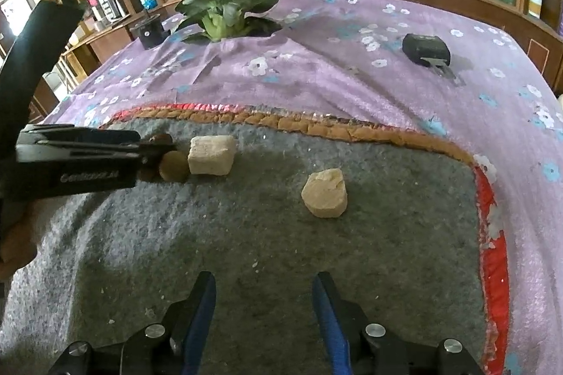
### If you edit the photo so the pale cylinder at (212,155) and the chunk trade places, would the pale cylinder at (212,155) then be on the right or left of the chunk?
right

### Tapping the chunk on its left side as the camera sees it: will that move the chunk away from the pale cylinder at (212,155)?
yes

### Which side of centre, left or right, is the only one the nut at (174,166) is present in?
left

